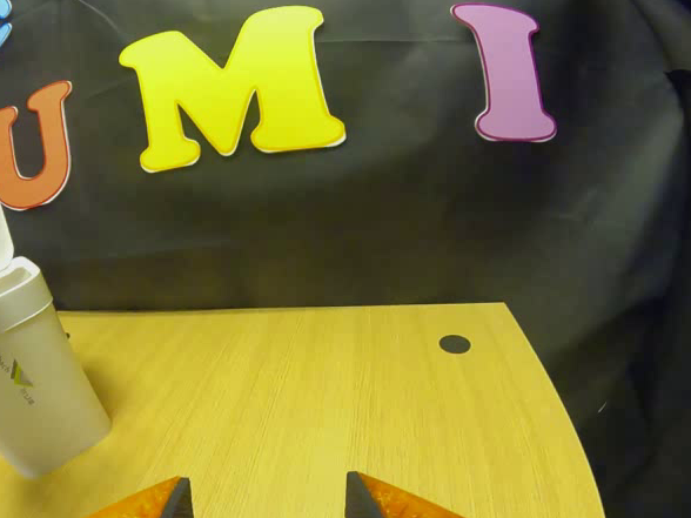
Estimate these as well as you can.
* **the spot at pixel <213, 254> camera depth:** 65 cm
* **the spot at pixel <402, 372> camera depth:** 54 cm
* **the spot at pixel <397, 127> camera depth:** 54 cm
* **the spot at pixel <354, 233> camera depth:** 63 cm
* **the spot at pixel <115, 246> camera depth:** 63 cm
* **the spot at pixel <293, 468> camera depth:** 36 cm
